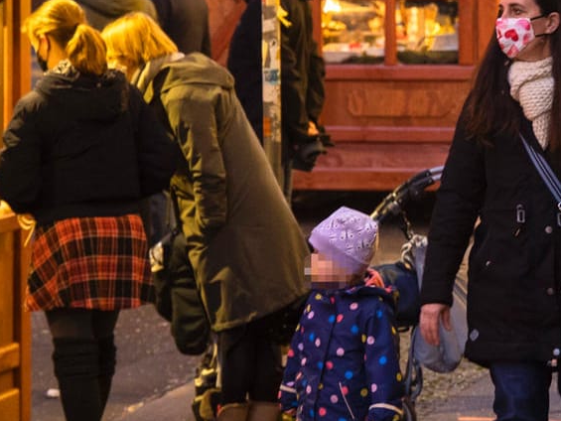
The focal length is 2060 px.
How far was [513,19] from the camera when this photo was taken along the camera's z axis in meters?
5.71

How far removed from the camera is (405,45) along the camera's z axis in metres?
14.6

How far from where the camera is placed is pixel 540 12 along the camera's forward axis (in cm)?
571

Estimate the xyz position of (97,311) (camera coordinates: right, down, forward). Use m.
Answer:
(-0.65, 0.36, 7.31)

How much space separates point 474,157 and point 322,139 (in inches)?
217

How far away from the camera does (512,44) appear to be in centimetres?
571

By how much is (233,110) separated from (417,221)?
23.8ft

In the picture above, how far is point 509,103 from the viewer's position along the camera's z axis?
226 inches

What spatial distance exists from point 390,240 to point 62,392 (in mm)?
6174

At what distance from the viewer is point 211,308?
7677 millimetres

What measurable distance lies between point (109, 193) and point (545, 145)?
2.04 meters

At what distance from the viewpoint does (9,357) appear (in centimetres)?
808

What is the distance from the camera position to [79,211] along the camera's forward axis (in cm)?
722

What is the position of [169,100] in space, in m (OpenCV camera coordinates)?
(-0.40, -0.40, 7.51)

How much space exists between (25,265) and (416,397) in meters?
1.66

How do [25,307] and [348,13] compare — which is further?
[348,13]

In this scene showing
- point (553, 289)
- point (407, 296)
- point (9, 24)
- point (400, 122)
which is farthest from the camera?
point (400, 122)

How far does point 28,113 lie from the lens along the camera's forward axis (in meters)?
7.11

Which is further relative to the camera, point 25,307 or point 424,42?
point 424,42

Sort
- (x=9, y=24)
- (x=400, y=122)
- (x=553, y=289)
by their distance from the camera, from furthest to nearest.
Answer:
(x=400, y=122), (x=9, y=24), (x=553, y=289)

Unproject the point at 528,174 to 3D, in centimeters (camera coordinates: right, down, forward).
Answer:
(69, -10, 569)

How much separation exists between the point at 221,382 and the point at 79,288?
839 millimetres

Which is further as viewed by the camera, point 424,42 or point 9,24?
point 424,42
